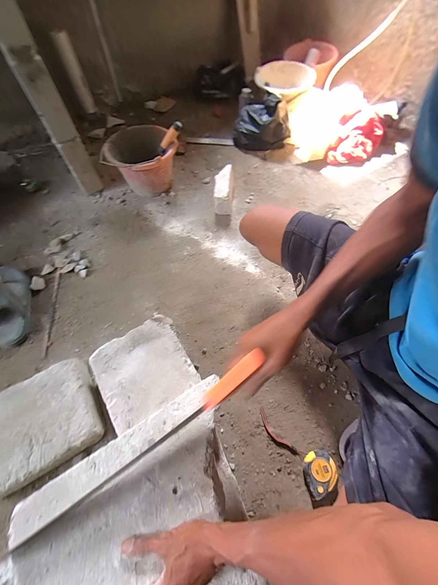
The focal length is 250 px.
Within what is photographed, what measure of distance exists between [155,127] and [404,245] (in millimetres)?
954

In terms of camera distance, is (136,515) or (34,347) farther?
(34,347)

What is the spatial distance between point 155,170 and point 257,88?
75.7cm

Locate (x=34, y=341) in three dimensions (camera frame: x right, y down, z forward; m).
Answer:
(-0.524, 0.138, 0.714)

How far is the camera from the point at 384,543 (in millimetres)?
182

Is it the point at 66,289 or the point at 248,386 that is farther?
the point at 66,289

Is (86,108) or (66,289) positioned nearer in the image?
(66,289)

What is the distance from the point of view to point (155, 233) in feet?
2.942

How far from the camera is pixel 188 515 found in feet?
1.281

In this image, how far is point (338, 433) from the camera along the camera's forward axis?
572 mm

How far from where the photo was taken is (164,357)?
58.9cm

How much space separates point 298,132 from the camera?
108.2 cm

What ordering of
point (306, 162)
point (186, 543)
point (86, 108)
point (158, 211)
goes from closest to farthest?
point (186, 543) < point (158, 211) < point (306, 162) < point (86, 108)

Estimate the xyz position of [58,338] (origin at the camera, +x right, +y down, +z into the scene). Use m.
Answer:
(-0.456, 0.130, 0.716)

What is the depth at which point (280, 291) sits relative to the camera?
0.761 m

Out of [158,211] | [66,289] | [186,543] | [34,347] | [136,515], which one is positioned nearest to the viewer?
[186,543]

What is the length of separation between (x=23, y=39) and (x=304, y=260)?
3.047 ft

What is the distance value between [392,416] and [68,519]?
518 millimetres

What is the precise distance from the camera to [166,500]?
1.315 ft

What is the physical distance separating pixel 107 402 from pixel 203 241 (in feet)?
1.847

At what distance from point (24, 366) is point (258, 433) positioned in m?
0.638

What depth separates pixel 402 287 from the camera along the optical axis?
15.82 inches

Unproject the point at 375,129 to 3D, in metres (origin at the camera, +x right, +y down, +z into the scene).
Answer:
(0.647, -0.674, 1.025)
